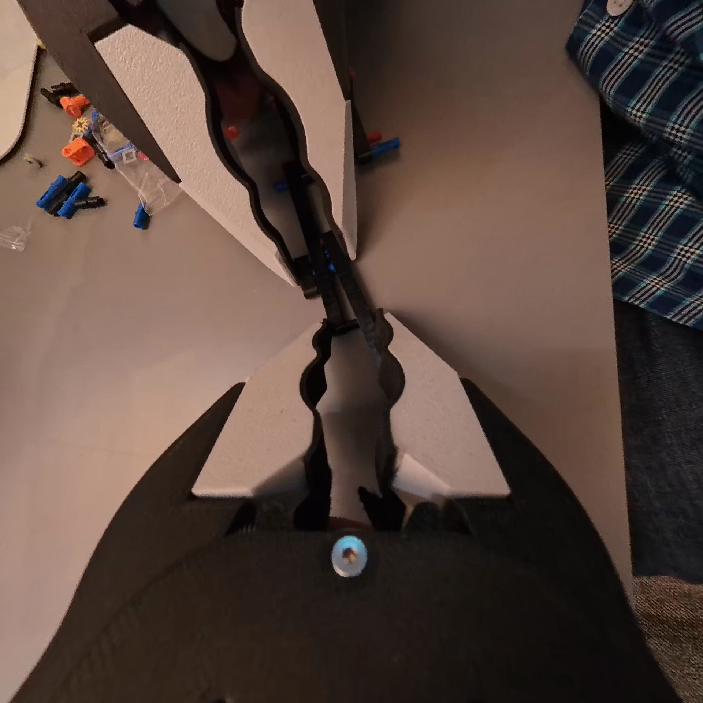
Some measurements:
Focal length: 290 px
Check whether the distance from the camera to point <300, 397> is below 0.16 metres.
yes
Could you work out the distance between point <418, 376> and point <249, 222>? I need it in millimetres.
Looks like 98 millimetres.
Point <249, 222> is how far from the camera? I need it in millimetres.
Close to 128 millimetres.
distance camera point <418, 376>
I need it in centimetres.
I'd estimate 9.5 centimetres.
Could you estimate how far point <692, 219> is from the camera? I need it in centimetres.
Roughly 14.9 centimetres from the viewpoint.
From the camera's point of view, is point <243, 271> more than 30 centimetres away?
no
